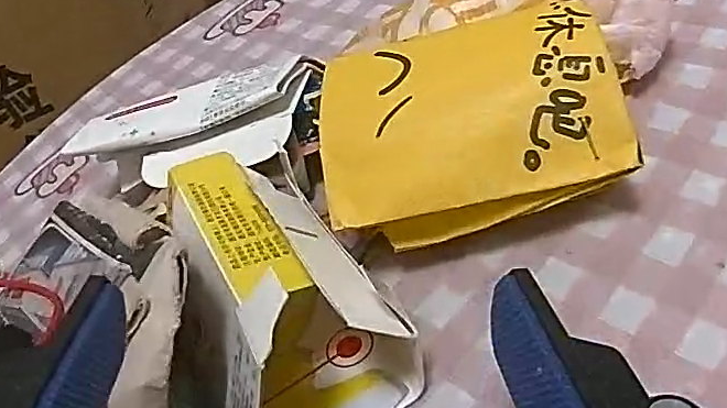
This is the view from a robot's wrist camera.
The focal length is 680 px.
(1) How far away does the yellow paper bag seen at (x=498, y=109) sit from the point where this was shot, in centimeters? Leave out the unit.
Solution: 18.6
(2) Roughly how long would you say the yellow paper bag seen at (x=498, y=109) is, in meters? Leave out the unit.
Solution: 0.089
